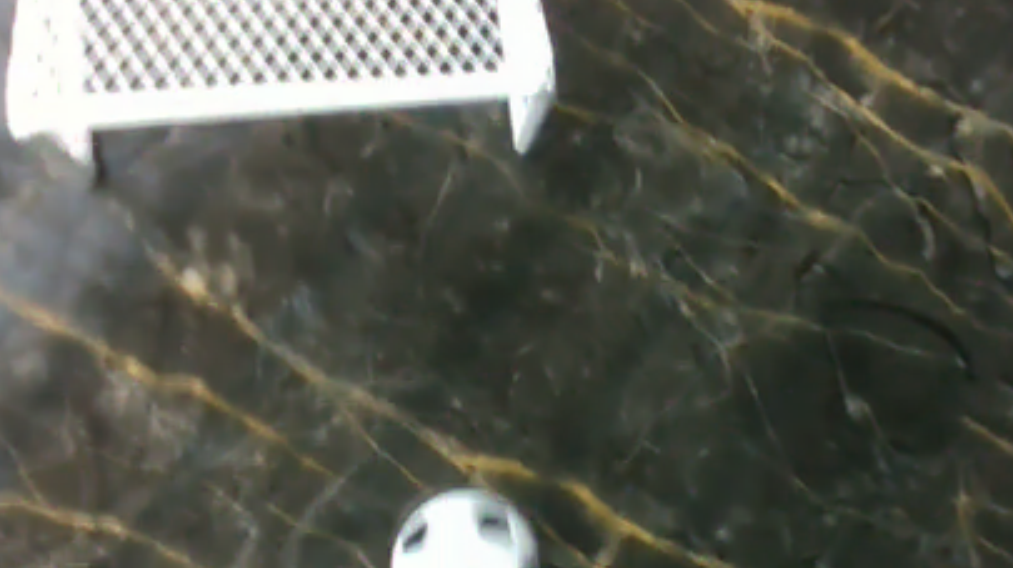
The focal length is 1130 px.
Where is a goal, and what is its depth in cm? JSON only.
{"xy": [268, 6], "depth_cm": 29.2}
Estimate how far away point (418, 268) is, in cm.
29.7
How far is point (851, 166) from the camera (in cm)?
31.8
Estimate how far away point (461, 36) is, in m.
0.301
